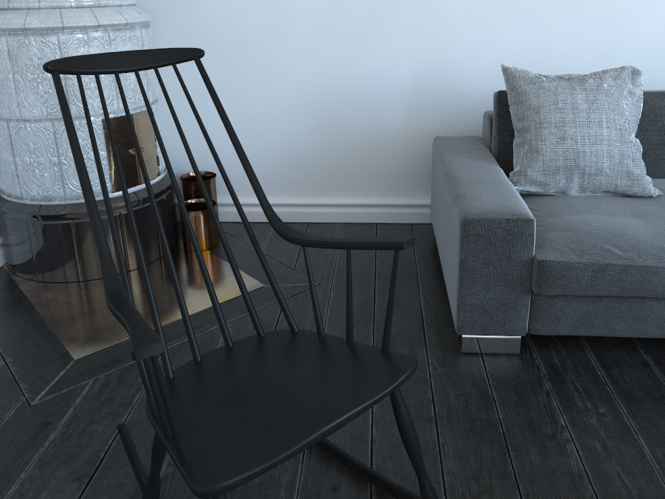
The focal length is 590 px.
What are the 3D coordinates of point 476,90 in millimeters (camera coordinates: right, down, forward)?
(676, -742, 2721)

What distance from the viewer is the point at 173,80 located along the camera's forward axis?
2811mm

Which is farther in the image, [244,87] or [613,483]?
[244,87]

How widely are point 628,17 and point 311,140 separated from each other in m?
1.55

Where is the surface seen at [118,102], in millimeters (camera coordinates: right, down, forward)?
(-861, -589, 2340)

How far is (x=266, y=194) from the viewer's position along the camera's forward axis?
3.02 meters

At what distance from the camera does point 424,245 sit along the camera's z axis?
2.76m

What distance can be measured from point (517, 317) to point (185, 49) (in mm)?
1264

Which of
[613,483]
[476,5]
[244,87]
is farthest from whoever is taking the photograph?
[244,87]

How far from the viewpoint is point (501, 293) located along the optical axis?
6.10ft

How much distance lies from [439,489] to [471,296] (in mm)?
596

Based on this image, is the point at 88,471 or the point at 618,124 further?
the point at 618,124

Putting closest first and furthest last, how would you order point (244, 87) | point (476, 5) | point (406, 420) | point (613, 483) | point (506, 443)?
point (406, 420) → point (613, 483) → point (506, 443) → point (476, 5) → point (244, 87)

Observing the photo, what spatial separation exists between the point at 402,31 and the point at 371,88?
0.30 m

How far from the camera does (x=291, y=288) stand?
2410mm

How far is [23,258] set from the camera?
2.49 metres

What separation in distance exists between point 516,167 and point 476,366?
2.53 ft

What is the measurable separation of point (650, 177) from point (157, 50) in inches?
70.0

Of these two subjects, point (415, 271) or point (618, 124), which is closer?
point (618, 124)

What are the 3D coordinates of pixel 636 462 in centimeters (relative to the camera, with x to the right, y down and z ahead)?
(76, 52, 155)

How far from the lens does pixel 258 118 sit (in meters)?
2.86

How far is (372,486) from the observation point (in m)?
1.50

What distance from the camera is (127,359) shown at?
200cm
